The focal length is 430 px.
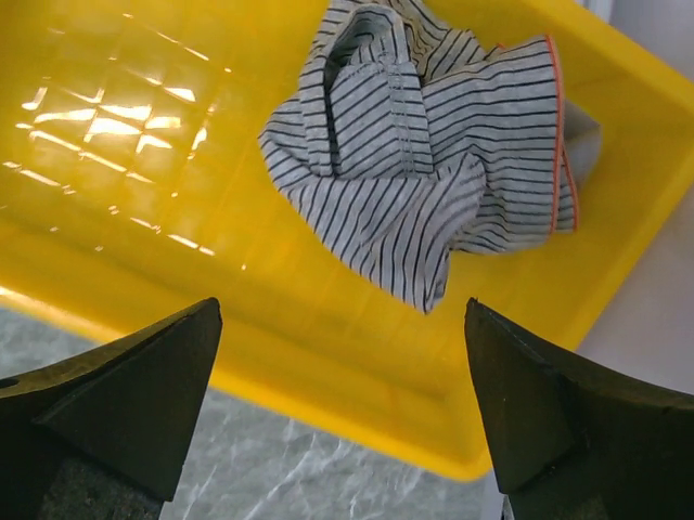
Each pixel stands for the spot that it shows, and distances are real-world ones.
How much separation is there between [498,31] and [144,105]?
0.650 ft

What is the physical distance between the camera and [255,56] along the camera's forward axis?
0.782 feet

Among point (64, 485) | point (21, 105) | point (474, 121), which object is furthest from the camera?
point (21, 105)

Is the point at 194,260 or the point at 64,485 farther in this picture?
the point at 194,260

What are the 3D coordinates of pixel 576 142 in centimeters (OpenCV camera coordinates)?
(13.0, -6.8, 24.9)

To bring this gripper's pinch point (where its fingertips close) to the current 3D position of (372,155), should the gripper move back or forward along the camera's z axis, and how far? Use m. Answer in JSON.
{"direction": "forward", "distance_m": 0.066}

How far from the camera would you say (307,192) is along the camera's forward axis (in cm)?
21.2

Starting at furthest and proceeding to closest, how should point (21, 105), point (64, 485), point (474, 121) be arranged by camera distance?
point (21, 105)
point (474, 121)
point (64, 485)

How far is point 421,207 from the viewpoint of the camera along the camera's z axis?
0.211 meters

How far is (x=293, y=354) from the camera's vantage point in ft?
0.890

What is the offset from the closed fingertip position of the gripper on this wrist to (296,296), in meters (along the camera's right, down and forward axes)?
(-0.033, 0.007, 0.131)

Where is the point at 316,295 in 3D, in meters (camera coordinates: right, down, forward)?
(-0.026, 0.025, 0.281)

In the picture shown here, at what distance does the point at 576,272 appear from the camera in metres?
0.247

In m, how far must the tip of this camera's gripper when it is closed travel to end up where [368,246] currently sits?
0.072

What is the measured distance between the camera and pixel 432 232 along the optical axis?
0.211 meters

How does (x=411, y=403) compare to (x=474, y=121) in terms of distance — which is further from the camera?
(x=411, y=403)

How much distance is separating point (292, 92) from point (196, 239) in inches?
4.19

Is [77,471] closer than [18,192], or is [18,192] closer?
[77,471]

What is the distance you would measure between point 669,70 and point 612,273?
10.1 cm

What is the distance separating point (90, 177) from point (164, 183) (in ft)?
0.138

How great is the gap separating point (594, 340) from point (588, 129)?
140 mm

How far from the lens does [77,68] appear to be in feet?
0.761

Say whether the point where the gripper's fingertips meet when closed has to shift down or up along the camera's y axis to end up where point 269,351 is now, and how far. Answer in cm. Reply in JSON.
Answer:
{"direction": "down", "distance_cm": 3.9}

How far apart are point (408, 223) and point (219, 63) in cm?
14.0

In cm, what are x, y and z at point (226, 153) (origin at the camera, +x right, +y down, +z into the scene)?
(-7.6, -6.2, 25.2)

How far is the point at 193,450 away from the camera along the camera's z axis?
30.8 cm

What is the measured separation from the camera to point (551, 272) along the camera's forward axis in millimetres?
268
